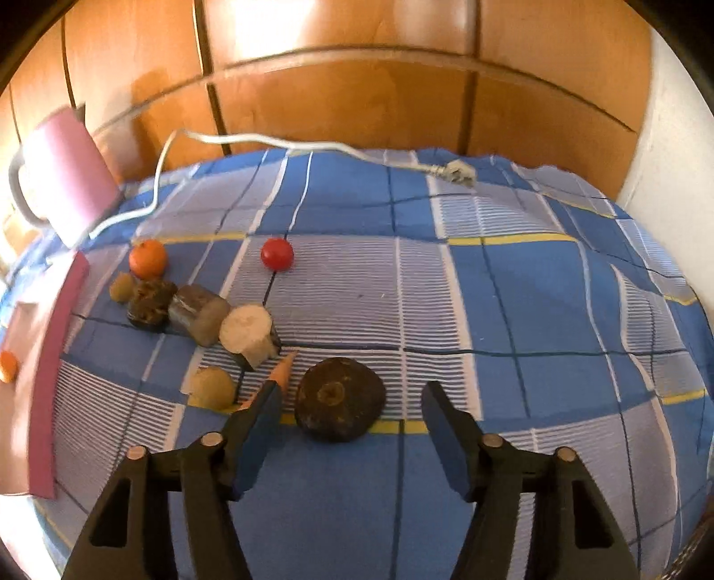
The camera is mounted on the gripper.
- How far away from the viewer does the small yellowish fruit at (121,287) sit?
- 18.3 centimetres.
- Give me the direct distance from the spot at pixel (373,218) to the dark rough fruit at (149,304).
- 20.7 centimetres.
